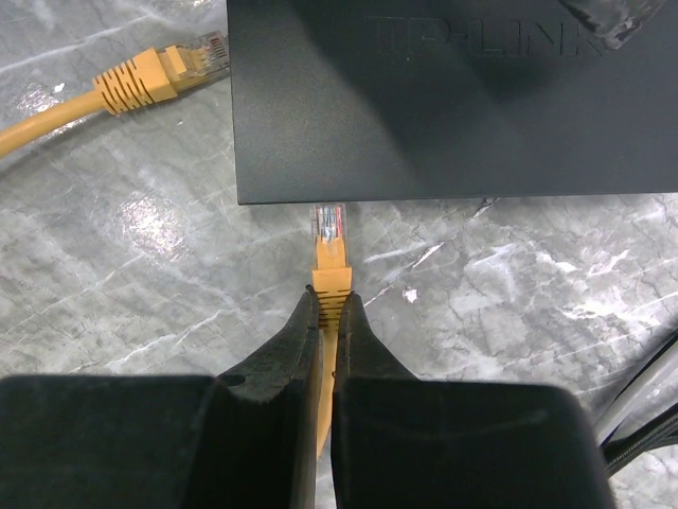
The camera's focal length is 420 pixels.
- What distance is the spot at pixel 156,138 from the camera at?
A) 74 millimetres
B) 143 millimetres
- B) 143 millimetres
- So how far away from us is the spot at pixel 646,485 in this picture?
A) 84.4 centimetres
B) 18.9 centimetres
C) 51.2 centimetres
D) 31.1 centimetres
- B) 18.9 centimetres
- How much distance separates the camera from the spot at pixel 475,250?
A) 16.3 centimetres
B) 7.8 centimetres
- A) 16.3 centimetres
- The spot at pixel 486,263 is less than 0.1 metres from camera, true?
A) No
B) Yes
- A) No
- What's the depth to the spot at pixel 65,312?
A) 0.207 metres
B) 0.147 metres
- B) 0.147 metres
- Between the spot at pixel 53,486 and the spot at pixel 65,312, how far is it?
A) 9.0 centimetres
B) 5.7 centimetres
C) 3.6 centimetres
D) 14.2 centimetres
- D) 14.2 centimetres
